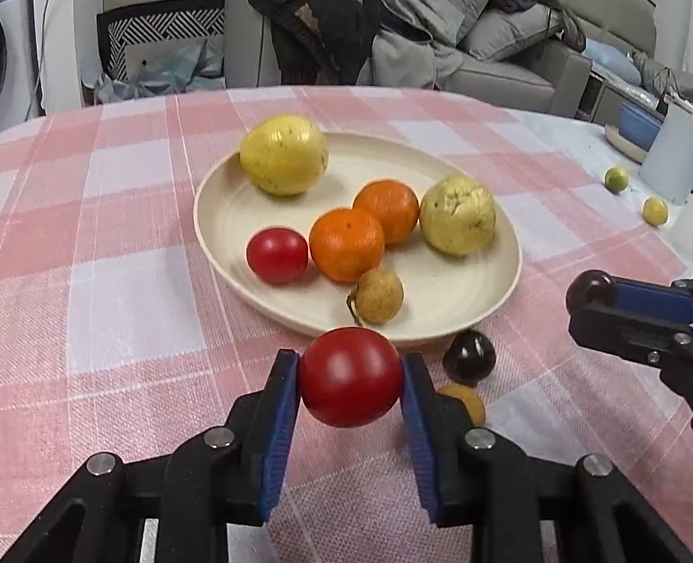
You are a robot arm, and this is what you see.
Input: How far does point 414,543 lie from the point of view of this shot?
Output: The camera sees point 414,543 at a depth of 12.6 cm.
Input: Report the depth value at the cream plate near 243,216.
Output: In camera coordinates, the cream plate near 243,216 has a depth of 23.6 cm.
Input: What's the straight distance from the dark chestnut-like fruit near 467,356 over to the small tomato near 278,255?
Output: The estimated distance from the small tomato near 278,255 to the dark chestnut-like fruit near 467,356 is 10.0 cm.
Input: From the camera, how far is the dark chestnut-like fruit near 467,356?
Output: Measured from the camera, the dark chestnut-like fruit near 467,356 is 17.1 cm away.
Input: Please determine how far apart point 554,275 and the red tomato near 351,375 are.
Output: The distance from point 554,275 to the red tomato near 351,375 is 20.8 cm.
Input: which of the red tomato near 351,375 and the small tomato near 278,255 does the camera see from farther away
Output: Checking the red tomato near 351,375 against the small tomato near 278,255, the farther from the camera turns out to be the small tomato.
Input: How much extra depth does point 554,275 have over the brown longan near 379,296?
Output: From the viewpoint, point 554,275 is farther than the brown longan near 379,296 by approximately 7.4 cm.
